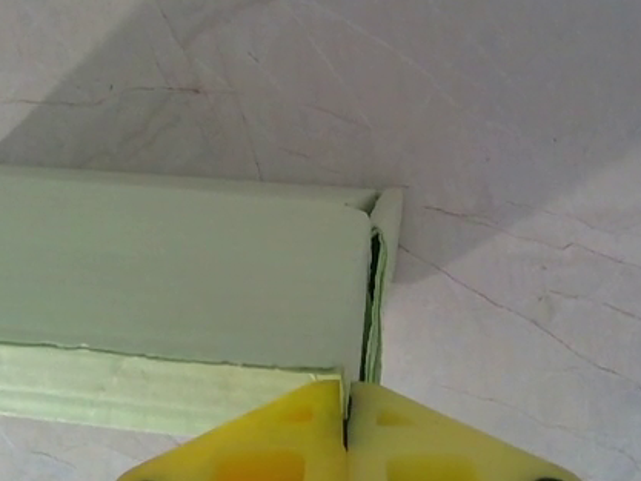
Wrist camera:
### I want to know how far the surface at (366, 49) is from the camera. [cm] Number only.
20

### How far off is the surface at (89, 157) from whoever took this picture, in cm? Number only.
22

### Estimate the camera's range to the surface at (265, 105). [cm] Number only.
21

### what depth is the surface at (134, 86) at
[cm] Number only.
21

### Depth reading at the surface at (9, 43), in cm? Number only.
22

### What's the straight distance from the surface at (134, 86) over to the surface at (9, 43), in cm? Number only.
5

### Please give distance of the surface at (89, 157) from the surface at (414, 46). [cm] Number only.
12

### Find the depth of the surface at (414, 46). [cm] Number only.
20

